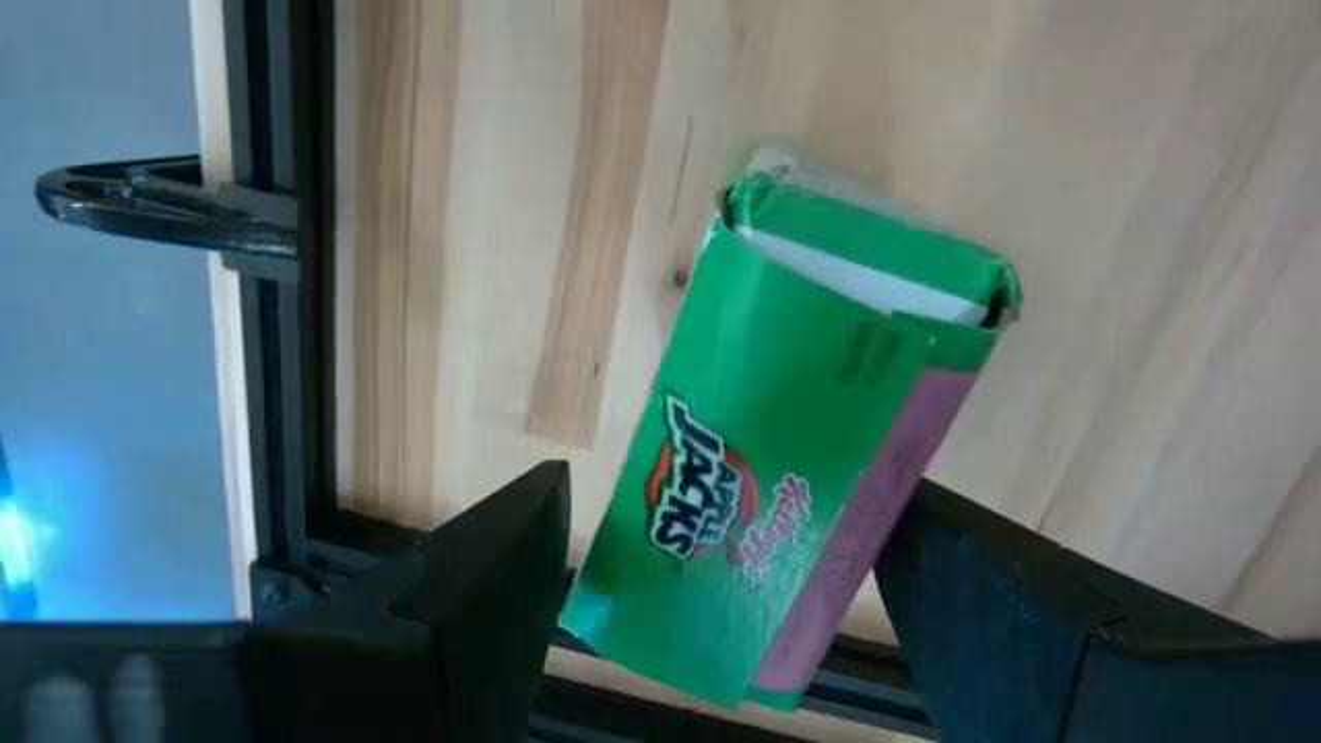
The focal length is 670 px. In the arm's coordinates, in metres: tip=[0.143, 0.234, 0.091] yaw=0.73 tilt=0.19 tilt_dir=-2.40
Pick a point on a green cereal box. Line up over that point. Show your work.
Green cereal box: pixel (851, 306)
Going straight down, the gripper lands at: (726, 493)
Gap right in the picture ~ 0.016 m
Gap up in the picture ~ 0.037 m
Picture right, in the arm's axes = (cos(yaw), sin(yaw)) = (cos(0.73), sin(0.73)) = (0.745, 0.667)
Picture up, in the arm's axes = (-sin(yaw), cos(yaw)) = (-0.667, 0.745)
Move = gap right * picture right + gap up * picture up = 0.016 * (0.745, 0.667) + 0.037 * (-0.667, 0.745) = (-0.013, 0.038) m
Goal = tip + move = (0.143, 0.234) + (-0.013, 0.038) = (0.130, 0.272) m
Distance to move = sqrt((-0.013)**2 + 0.038**2) = 0.040 m
Lined up before moving (within 0.02 m)? 0.040 >= 0.02, so no
